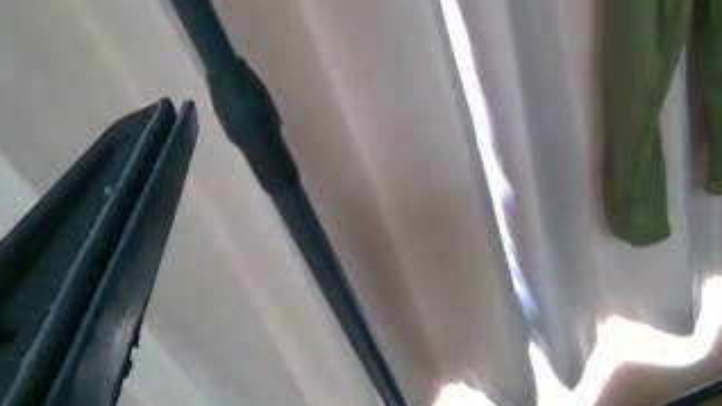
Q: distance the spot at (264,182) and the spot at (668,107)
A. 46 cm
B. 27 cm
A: A. 46 cm
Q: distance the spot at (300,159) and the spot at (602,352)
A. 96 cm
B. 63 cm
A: B. 63 cm
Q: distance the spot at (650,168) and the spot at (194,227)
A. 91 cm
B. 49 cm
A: B. 49 cm
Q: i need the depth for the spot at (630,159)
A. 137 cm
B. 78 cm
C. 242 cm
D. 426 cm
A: B. 78 cm
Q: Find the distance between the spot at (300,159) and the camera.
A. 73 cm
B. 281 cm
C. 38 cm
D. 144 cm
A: A. 73 cm
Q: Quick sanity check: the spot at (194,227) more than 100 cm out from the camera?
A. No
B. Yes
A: A. No
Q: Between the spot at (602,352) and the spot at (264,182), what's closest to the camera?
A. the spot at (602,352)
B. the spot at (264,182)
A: B. the spot at (264,182)
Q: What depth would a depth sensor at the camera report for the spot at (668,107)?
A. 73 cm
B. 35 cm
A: A. 73 cm
